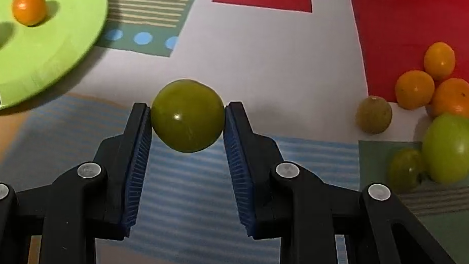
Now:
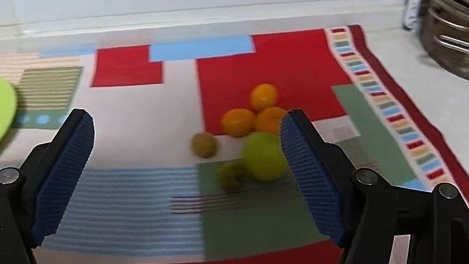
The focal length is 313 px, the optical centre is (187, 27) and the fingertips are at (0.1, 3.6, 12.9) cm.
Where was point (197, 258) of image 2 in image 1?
out of view
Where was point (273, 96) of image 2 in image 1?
[451, 61]
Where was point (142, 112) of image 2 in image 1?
[285, 49]
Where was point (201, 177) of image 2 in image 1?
[362, 162]
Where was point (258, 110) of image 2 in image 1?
[439, 79]
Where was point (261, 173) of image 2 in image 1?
[444, 170]
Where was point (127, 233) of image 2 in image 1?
[255, 241]
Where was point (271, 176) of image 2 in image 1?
[455, 176]
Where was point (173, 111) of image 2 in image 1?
[326, 55]
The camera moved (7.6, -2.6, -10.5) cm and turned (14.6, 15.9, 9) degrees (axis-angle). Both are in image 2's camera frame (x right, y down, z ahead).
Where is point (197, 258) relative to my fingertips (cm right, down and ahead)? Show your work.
Match in image 1: out of view, so can't triangulate
Depth by eye ≈ 20.4 cm
Right of the camera ≈ 0.8 cm
Down from the camera ≈ 18.8 cm
From the fingertips = (right, down, depth) - fingertips = (0.8, 18.8, 20.4) - (0.1, 3.6, 12.9) = (0.7, 15.2, 7.5) cm
Between the fingers? no
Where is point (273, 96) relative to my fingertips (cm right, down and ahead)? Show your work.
Match in image 1: (451, 61)
Lens distortion: too large to triangulate
Depth by eye ≈ 35.1 cm
Right of the camera ≈ 10.1 cm
Down from the camera ≈ 8.1 cm
From the fingertips = (right, down, depth) - fingertips = (10.1, 8.1, 35.1) - (0.1, 3.6, 12.9) = (10.0, 4.5, 22.2) cm
Between the fingers? no
